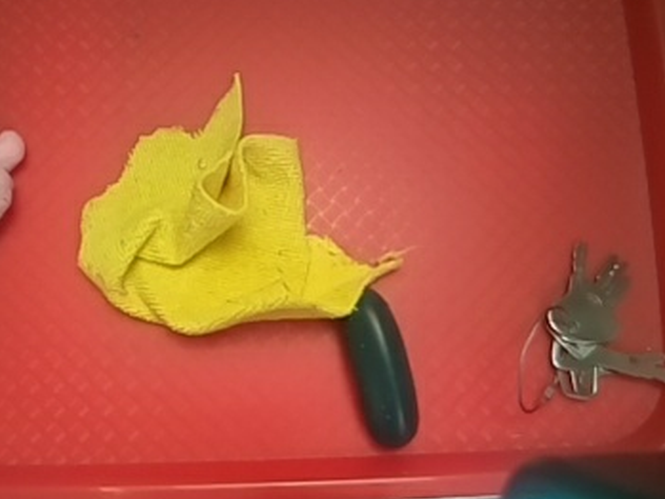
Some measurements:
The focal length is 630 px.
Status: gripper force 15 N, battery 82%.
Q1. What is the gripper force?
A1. The gripper force is 15 N.

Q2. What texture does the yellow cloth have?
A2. Ribbed, woven-looking

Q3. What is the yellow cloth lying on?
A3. The yellow cloth is lying on a red tray.

Q4. I want to know how far the point at [544, 389] is from the camera.
A4. 30.1 cm.

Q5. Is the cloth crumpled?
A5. Yes, it is.

Q6. need distance the dark handle at [380, 368] to the point at [410, 269]
A6. 5.2 cm.

Q7. quick q: the point at [282, 176] under 10 cm from the cam? Yes or no?
A7. No.

